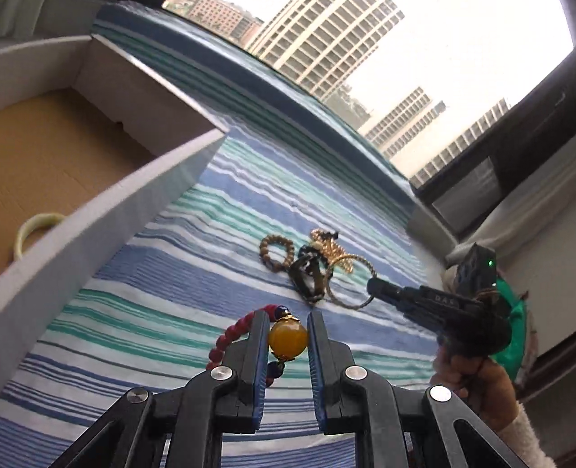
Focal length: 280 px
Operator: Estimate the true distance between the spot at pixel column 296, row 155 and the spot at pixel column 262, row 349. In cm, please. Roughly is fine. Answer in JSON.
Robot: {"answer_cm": 71}
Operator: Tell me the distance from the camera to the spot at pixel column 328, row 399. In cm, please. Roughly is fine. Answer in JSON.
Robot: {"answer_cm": 7}
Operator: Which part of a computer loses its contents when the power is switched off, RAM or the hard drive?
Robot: RAM
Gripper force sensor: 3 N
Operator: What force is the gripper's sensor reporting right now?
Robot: 3 N
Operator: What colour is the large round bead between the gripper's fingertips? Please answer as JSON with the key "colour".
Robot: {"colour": "orange"}
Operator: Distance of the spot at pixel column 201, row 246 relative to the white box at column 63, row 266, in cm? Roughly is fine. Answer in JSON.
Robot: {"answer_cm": 20}
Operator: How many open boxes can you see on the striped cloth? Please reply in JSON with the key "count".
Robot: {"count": 1}
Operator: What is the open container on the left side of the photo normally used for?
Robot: It is normally used for storing or carrying things.
